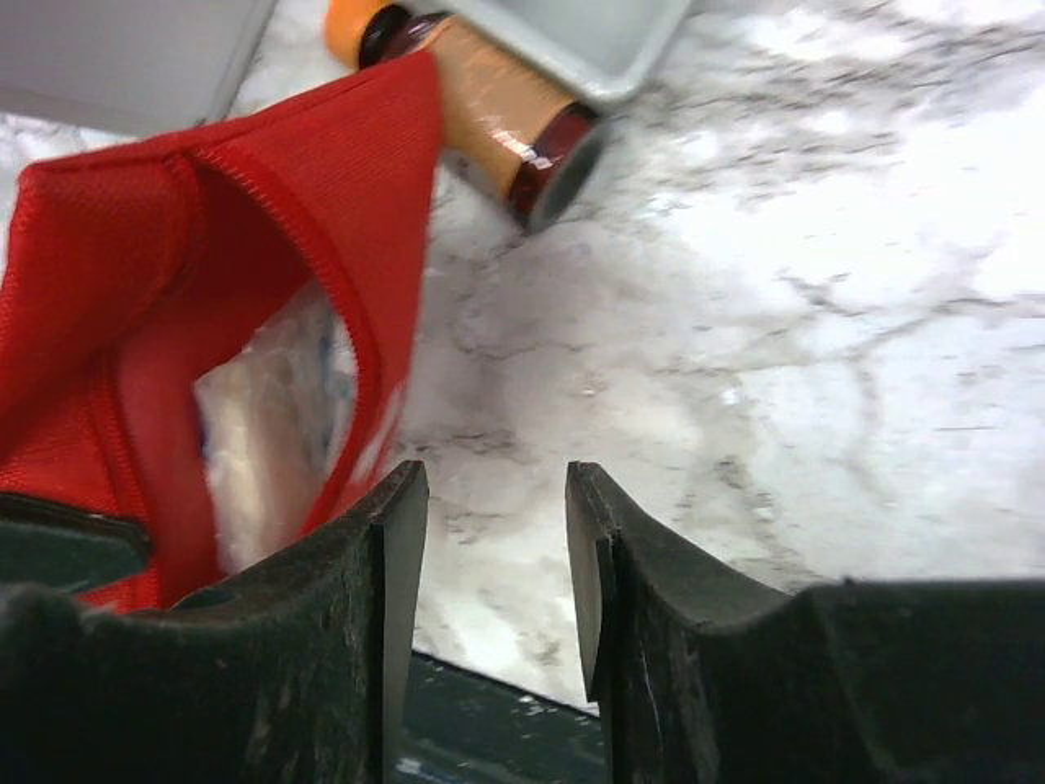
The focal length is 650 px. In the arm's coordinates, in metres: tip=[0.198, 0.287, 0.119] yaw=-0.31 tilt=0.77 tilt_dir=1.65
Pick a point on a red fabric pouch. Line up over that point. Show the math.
Red fabric pouch: pixel (157, 249)
Going straight down, the gripper lands at: (598, 394)
Gap right in the picture ≈ -0.045 m
Gap up in the picture ≈ 0.051 m
Picture right, in the arm's axes = (cos(yaw), sin(yaw)) = (cos(-0.31), sin(-0.31)) = (0.952, -0.305)
Picture up, in the arm's axes = (-sin(yaw), cos(yaw)) = (0.305, 0.952)
Move = gap right × picture right + gap up × picture up = -0.045 × (0.952, -0.305) + 0.051 × (0.305, 0.952) = (-0.027, 0.062) m
New position = tip + move = (0.198, 0.287) + (-0.027, 0.062) = (0.171, 0.349) m
Length of the move = √((-0.027)² + 0.062²) = 0.068 m
Already lined up (within 0.02 m)? 0.068 ≥ 0.02, so no
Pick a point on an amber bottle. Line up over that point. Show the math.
Amber bottle: pixel (520, 138)
Going straight down, the gripper lands at: (598, 394)
Gap right in the picture ≈ -0.015 m
Gap up in the picture ≈ 0.087 m
Picture right, in the arm's axes = (cos(yaw), sin(yaw)) = (cos(-0.31), sin(-0.31)) = (0.952, -0.305)
Picture up, in the arm's axes = (-sin(yaw), cos(yaw)) = (0.305, 0.952)
Move = gap right × picture right + gap up × picture up = -0.015 × (0.952, -0.305) + 0.087 × (0.305, 0.952) = (0.012, 0.087) m
New position = tip + move = (0.198, 0.287) + (0.012, 0.087) = (0.210, 0.374) m
Length of the move = √(0.012² + 0.087²) = 0.088 m
Already lined up (within 0.02 m)? 0.088 ≥ 0.02, so no
